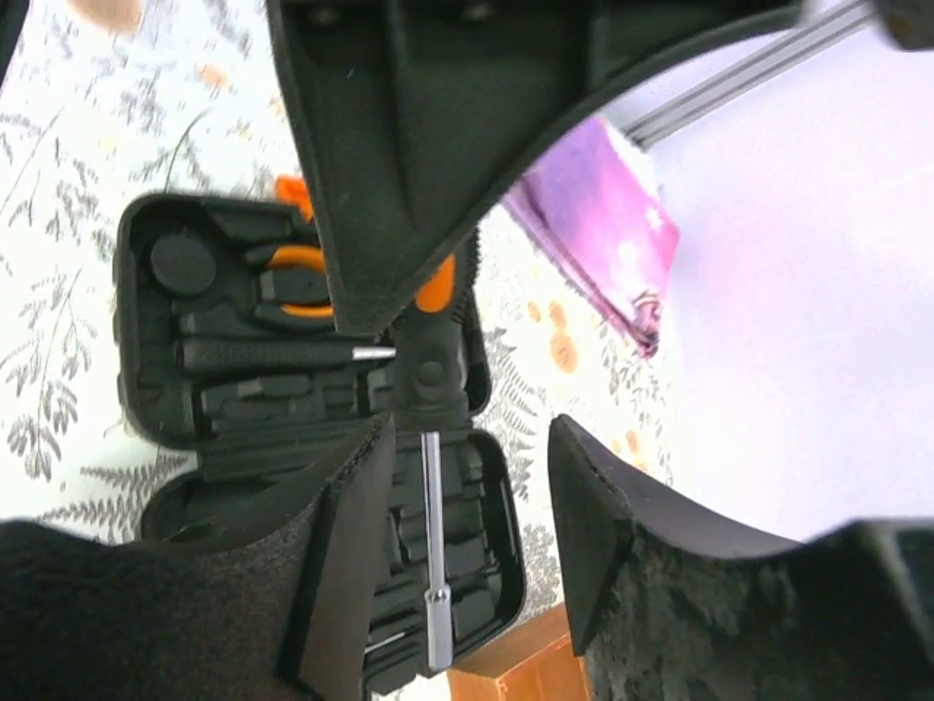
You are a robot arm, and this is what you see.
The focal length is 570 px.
Query: what's the side-to-side gap from the fingers to the screwdriver @ [429, 397]
Round it.
Result: 1cm left
Query: How far are the tips of the gripper jaws from the tool case @ [257, 419]? Round it.
Result: 21cm
